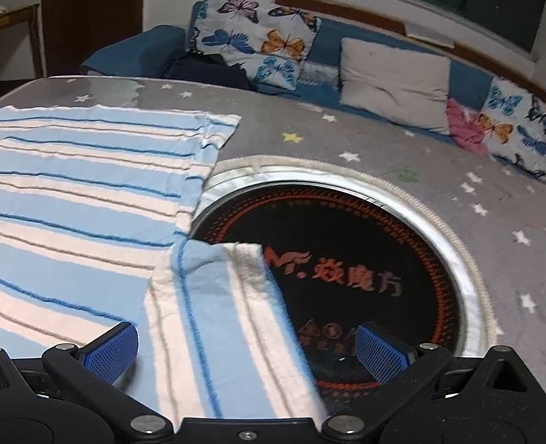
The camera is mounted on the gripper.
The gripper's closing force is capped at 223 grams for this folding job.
Input: Depth difference? the spot at pixel 466,223 vs. the spot at pixel 441,272. In cm, please. Leave out the unit.
Output: 6.5
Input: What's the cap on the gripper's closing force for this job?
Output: The closing force is capped at 223 grams.
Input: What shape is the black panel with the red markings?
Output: The black panel is round.
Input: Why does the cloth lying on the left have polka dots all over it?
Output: It has stripes, not polka dots.
Input: distance from camera to the round black hotplate seen at 365,268 (cm)? Leave out the unit.
Output: 26.8
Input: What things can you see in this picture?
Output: Striped garment, black disc, starry tablecloth, sofa, cushions, gripper
